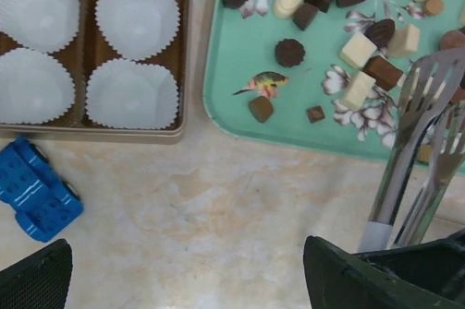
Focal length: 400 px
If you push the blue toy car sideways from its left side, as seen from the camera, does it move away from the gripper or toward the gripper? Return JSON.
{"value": "toward the gripper"}

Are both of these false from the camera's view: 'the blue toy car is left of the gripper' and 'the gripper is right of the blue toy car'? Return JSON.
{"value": "no"}

